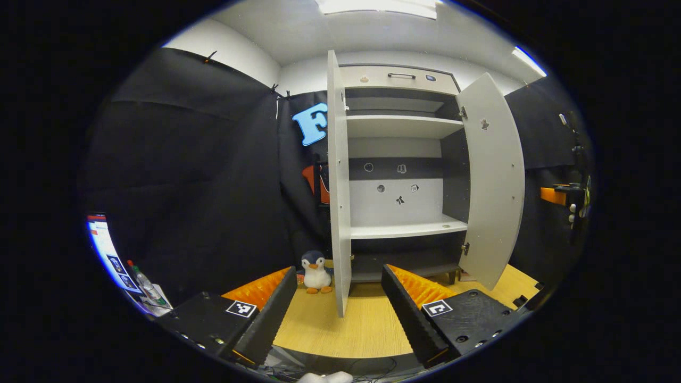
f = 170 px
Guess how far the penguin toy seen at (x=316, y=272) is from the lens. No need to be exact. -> 0.72 metres
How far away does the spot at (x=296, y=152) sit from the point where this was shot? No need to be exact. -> 1.14 metres
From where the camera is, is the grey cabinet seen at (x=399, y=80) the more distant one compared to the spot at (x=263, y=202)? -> No
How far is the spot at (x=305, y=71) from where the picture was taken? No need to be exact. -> 1.33 metres
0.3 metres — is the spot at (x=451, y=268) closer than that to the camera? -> No
